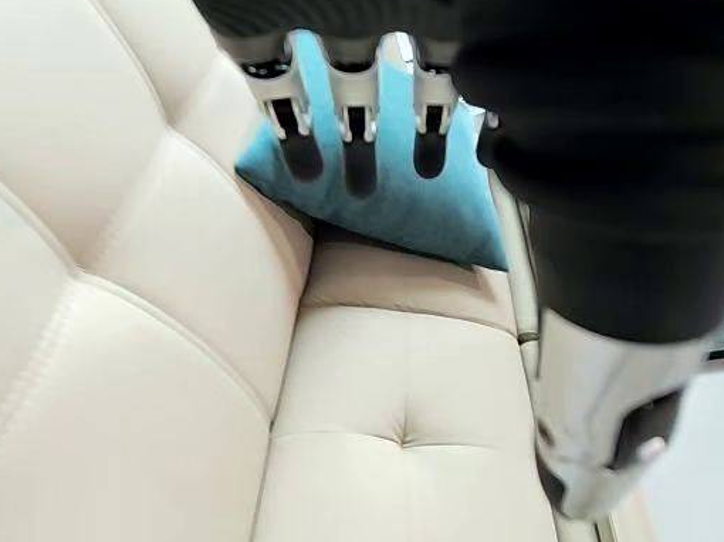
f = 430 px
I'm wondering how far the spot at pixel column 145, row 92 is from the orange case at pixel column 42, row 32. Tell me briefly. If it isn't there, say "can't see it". can't see it
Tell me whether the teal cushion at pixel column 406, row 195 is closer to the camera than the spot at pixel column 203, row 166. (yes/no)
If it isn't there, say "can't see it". no
